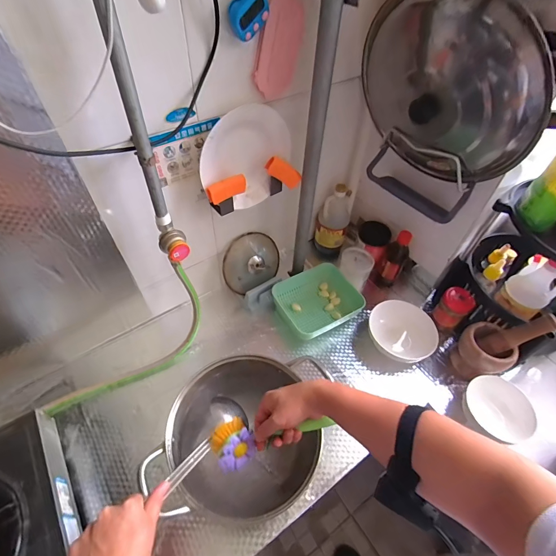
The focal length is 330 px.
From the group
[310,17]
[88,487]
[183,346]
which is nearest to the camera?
[310,17]

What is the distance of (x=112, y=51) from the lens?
0.360 meters

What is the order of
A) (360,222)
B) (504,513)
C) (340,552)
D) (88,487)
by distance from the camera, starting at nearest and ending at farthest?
(504,513) < (88,487) < (360,222) < (340,552)

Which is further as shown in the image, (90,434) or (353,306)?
(353,306)

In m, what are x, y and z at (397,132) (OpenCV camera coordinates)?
(0.241, -0.297, 0.666)

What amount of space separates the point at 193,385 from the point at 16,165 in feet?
1.717

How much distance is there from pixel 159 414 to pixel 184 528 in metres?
0.203

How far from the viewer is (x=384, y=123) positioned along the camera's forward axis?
27.29 inches

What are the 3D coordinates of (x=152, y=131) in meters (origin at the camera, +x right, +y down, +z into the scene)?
(-0.201, -0.234, 0.513)

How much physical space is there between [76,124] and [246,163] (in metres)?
0.295

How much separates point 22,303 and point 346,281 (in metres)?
0.798

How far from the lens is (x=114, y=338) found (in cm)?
77.4

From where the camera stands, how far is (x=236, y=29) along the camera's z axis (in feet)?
1.518

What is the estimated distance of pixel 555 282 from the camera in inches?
27.26

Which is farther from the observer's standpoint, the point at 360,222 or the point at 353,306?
the point at 360,222

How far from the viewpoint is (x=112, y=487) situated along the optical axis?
0.610 metres

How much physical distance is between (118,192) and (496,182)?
686 mm

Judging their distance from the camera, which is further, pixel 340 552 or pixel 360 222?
pixel 340 552

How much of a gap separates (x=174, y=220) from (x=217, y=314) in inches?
12.25

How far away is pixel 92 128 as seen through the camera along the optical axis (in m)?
0.455

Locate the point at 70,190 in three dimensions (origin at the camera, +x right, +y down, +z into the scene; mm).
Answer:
(-428, -182, 665)

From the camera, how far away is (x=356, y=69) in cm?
66.9

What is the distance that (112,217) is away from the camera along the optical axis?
567 mm
